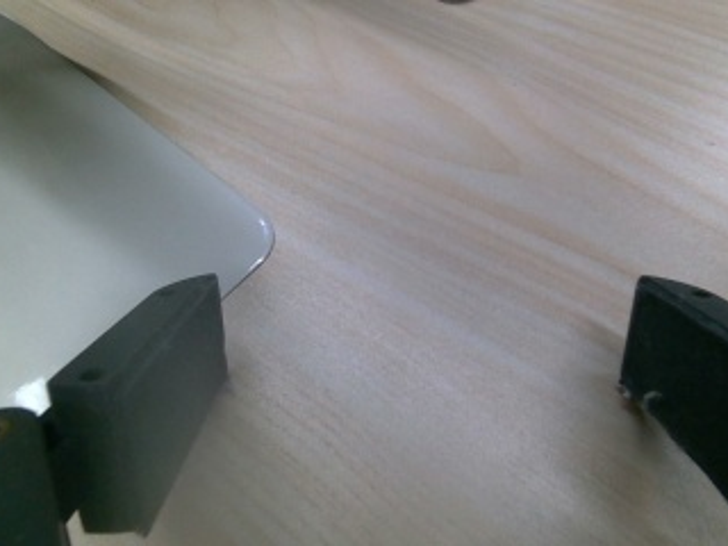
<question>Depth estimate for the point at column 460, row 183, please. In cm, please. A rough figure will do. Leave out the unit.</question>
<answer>13</answer>
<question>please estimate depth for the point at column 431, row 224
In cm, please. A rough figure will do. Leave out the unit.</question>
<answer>12</answer>
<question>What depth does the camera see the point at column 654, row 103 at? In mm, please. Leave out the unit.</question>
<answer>137</answer>
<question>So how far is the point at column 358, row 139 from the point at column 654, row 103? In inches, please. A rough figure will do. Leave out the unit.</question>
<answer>3</answer>
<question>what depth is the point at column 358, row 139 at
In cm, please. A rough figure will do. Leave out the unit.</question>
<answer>13</answer>
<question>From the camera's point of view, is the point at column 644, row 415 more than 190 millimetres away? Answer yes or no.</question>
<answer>no</answer>
